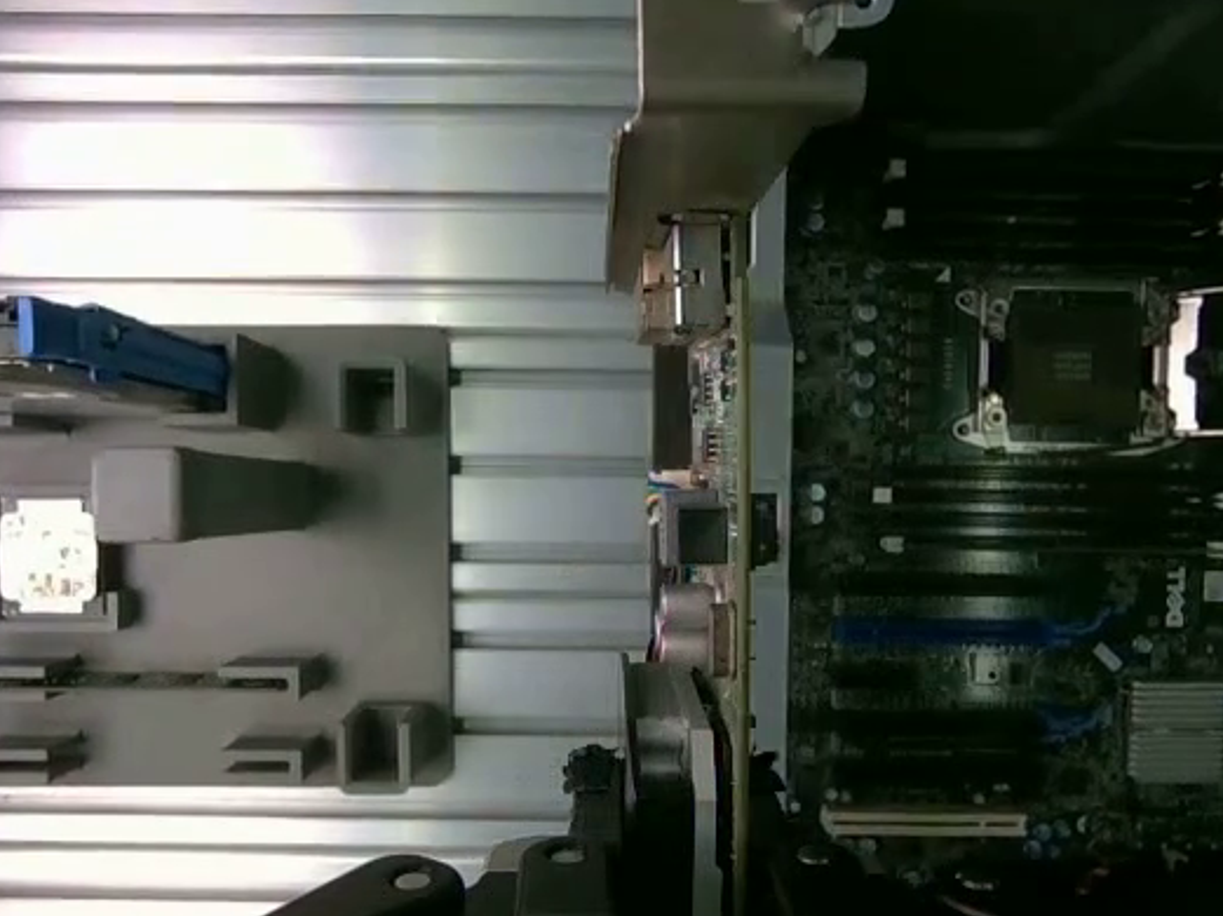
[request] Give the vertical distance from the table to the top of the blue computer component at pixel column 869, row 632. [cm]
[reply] 1.9 cm
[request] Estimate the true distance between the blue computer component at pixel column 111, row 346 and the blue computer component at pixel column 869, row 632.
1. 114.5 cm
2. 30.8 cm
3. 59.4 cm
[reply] 2
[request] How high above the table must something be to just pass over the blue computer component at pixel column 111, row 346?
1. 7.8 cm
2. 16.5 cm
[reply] 2
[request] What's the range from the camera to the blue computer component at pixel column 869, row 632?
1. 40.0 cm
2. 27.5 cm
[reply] 1
